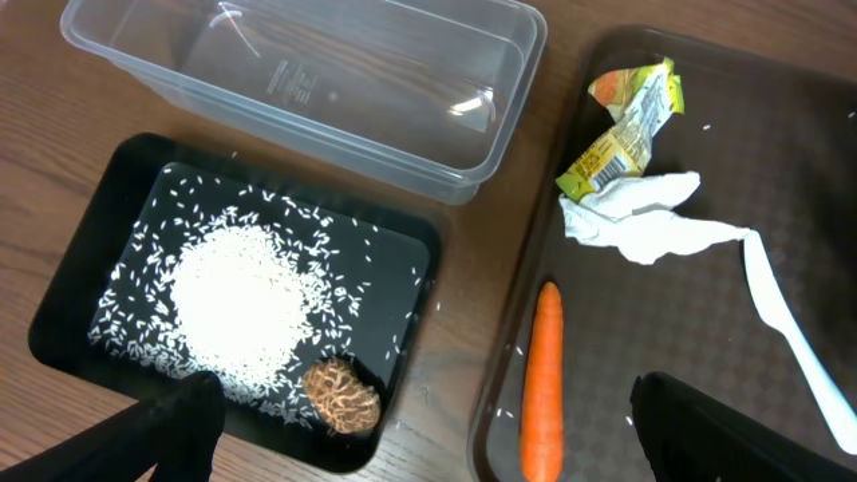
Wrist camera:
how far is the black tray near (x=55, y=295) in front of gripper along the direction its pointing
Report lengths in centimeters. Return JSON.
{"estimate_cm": 20.6}
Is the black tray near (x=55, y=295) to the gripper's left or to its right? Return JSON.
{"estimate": "left"}
